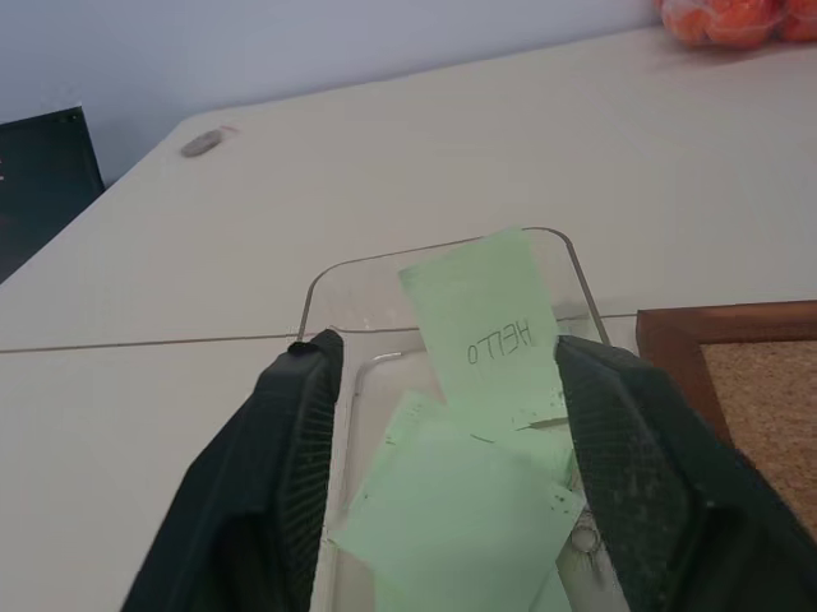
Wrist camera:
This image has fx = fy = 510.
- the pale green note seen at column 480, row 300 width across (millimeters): 50
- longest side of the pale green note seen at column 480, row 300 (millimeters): 72
